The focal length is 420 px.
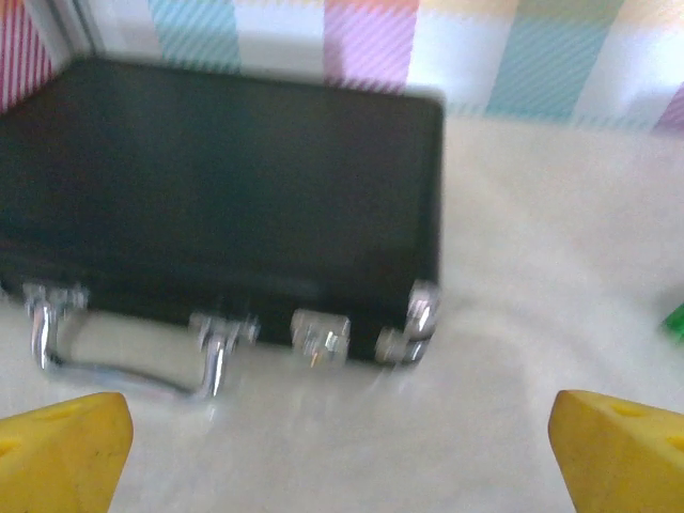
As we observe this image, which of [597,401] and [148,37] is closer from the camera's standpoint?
[597,401]

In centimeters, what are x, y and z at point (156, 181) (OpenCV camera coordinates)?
(-10.1, -4.3, 23.5)

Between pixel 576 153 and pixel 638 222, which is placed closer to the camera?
pixel 638 222

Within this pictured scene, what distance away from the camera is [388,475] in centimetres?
19.5

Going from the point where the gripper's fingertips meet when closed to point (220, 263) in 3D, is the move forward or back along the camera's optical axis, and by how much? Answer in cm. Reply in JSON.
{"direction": "forward", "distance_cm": 10.3}

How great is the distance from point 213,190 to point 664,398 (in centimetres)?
26.9

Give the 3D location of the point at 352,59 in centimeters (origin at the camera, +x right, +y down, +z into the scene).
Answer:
(1.6, -20.1, 42.3)

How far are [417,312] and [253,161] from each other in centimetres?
13.3

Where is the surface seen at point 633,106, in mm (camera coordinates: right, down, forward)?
(300, -153, 418)

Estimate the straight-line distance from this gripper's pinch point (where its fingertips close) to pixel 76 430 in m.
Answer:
0.05

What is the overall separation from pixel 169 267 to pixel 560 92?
0.41 m

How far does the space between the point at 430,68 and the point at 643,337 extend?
0.30 metres

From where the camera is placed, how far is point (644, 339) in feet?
0.81

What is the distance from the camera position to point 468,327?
251mm

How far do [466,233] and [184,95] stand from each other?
0.23m

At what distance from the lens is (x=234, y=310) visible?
197 mm

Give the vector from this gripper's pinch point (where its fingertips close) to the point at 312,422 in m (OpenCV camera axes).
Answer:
(-0.013, 0.048, 0.119)

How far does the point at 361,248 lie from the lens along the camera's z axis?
0.20 metres

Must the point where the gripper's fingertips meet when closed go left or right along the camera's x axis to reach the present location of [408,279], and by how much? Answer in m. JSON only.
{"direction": "right", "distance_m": 0.032}

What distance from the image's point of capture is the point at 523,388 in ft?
0.74

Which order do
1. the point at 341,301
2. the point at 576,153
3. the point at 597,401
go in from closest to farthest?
the point at 597,401 < the point at 341,301 < the point at 576,153

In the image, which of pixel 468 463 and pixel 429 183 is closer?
pixel 468 463

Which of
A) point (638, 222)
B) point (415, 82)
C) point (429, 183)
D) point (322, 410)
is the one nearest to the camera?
point (322, 410)

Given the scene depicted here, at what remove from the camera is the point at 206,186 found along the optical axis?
232mm

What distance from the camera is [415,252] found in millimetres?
203

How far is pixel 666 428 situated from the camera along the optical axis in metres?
0.07

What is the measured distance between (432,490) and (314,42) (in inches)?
15.66
